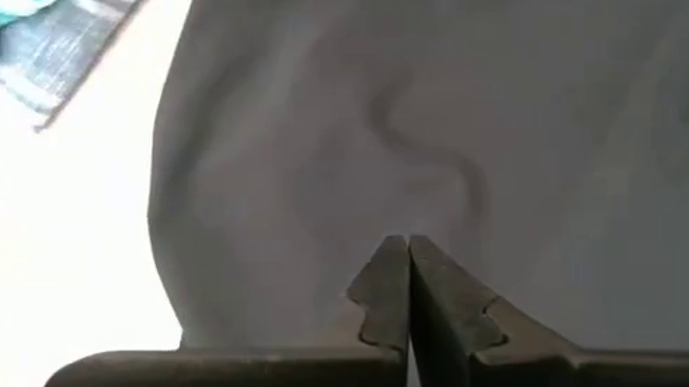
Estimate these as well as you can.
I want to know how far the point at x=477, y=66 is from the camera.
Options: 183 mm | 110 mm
183 mm

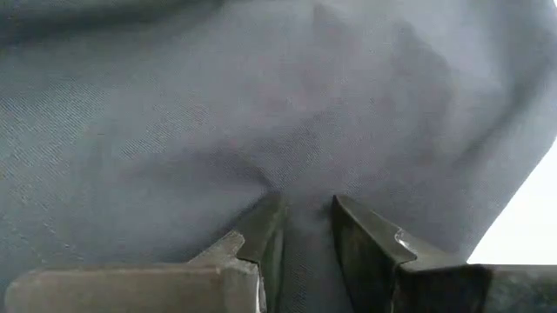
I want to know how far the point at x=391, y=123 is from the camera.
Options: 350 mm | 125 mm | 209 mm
125 mm

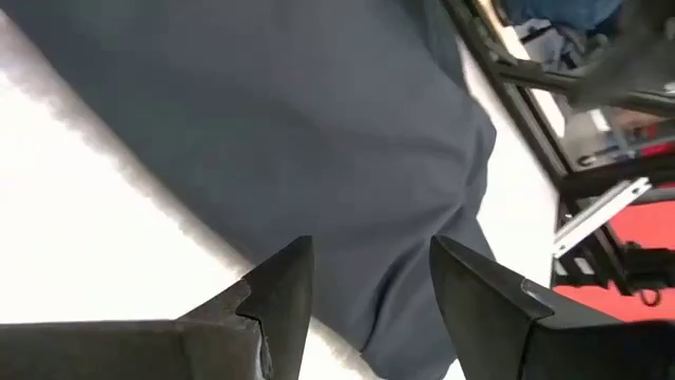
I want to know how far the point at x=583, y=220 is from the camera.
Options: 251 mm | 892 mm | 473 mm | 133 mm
473 mm

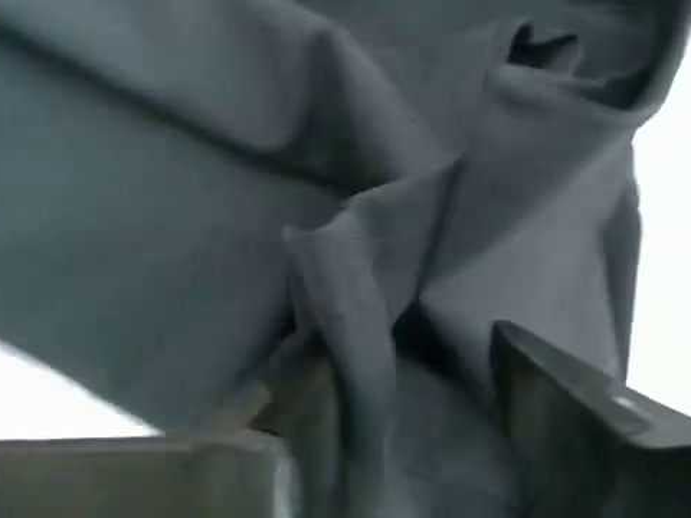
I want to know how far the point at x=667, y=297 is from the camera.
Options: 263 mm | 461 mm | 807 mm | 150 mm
263 mm

